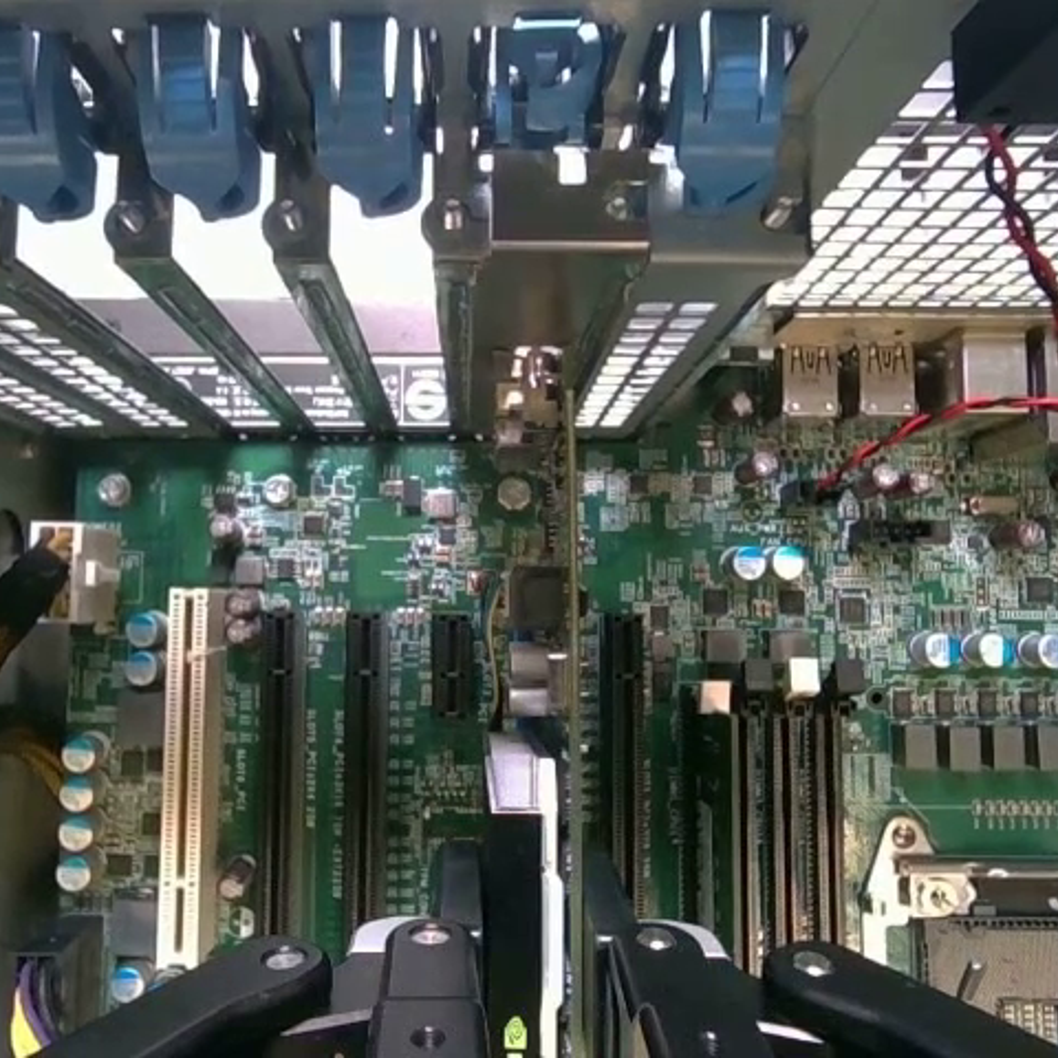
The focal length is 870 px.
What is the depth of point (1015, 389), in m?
0.19
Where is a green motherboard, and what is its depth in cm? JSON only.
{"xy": [411, 728], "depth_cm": 21.2}
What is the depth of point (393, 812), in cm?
21.0
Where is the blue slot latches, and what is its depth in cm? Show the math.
Location: (366, 100)
Endpoints: (315, 120), (420, 112)
Span in pixels = sqrt((420 - 315)**2 + (120 - 112)**2) = 105 px
True span ~ 1.2 cm
Distance from the camera = focal length * true span / span in pixels = 870 * 1.2 / 105 = 9.9 cm
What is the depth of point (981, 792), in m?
0.21
